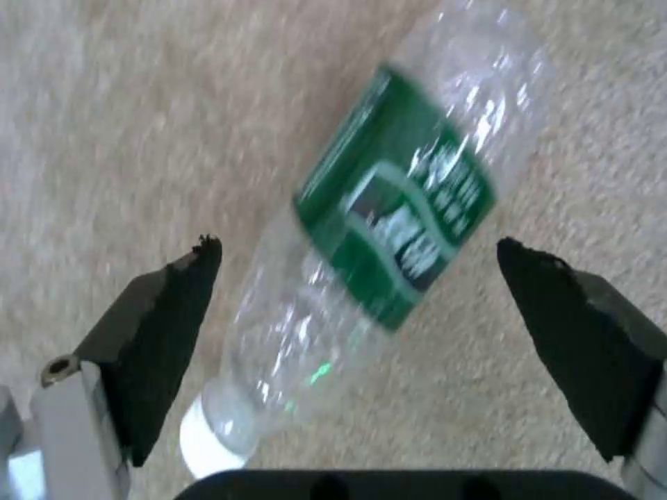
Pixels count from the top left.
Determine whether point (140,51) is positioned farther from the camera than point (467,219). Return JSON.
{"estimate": true}
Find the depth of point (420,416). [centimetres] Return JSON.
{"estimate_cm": 18.2}
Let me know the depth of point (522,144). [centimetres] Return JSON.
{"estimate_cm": 16.8}
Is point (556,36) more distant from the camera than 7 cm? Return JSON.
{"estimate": true}
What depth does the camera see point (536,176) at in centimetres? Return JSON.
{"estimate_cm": 17.1}
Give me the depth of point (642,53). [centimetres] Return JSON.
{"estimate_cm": 16.6}
